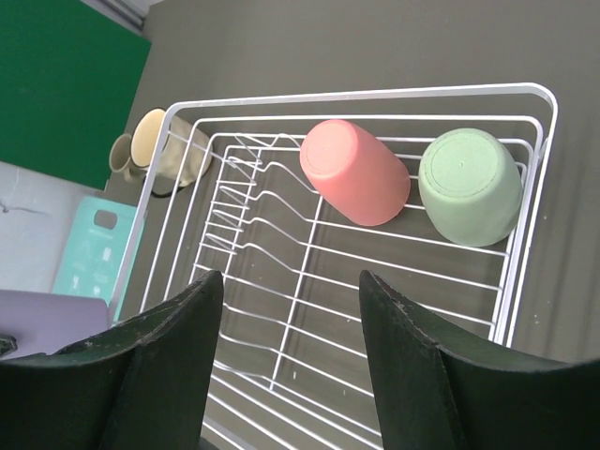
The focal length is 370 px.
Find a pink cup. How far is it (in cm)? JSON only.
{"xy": [354, 171], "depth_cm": 28.6}
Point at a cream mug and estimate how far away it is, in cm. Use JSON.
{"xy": [169, 146], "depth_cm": 48.7}
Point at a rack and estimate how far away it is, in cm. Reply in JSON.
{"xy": [280, 308], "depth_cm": 43.2}
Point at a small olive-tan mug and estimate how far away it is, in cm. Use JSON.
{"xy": [120, 156], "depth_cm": 61.6}
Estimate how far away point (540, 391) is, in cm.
4.5
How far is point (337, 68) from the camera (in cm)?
46.1
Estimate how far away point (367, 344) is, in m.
0.132
